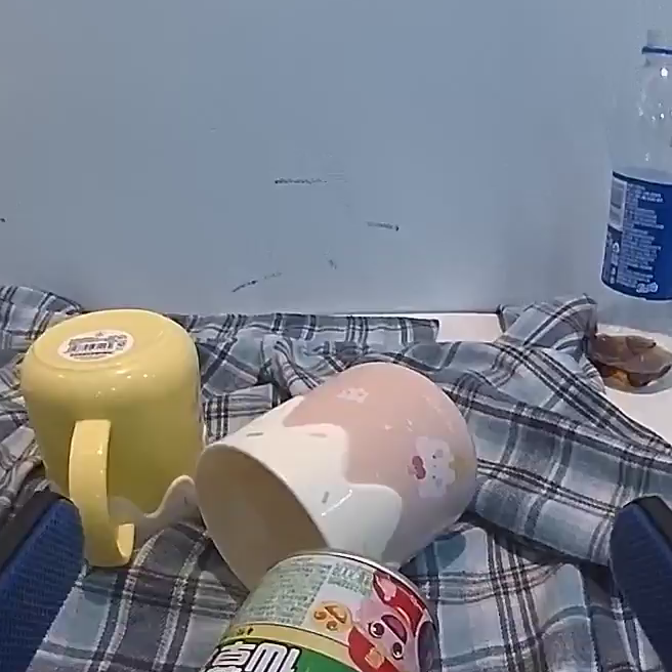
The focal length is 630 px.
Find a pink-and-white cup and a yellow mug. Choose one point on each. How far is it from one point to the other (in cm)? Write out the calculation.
Pink-and-white cup: pixel (364, 466), depth: about 21.5 cm
Yellow mug: pixel (108, 383), depth: about 24.3 cm
Offset across the image: about 10.6 cm
Depth offset = 24.3 - 21.5 = 2.8 cm
Total distance = sqrt(offset across the image^2 + depth offset^2) = sqrt(10.6^2 + 2.8^2) = 11.0 cm
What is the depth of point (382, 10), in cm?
43.4
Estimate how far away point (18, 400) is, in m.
0.394
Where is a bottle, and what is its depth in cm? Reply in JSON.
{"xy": [654, 129], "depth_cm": 35.0}
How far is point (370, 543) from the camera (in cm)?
20.6
